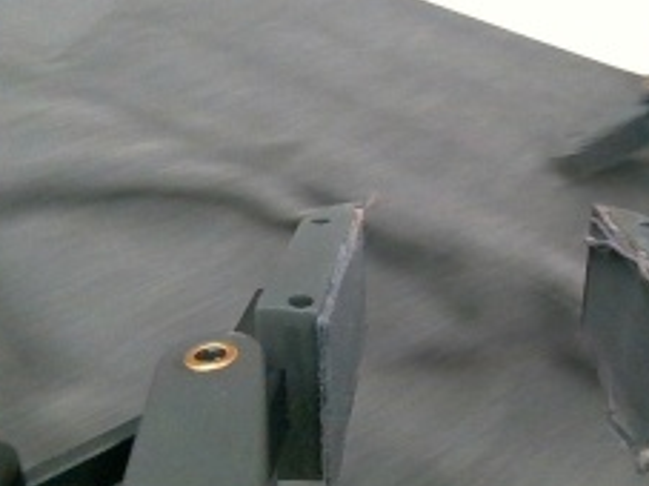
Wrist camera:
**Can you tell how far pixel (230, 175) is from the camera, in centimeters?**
Roughly 23.7 centimeters.

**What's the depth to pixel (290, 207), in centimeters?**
Looks like 22.8 centimeters.

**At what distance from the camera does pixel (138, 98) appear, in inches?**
Its depth is about 10.3 inches.

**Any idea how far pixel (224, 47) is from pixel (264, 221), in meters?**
Straight line: 0.101 meters.

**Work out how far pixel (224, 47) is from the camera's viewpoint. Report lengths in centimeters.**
Roughly 28.3 centimeters from the viewpoint.

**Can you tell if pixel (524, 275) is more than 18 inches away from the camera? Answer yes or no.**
No.

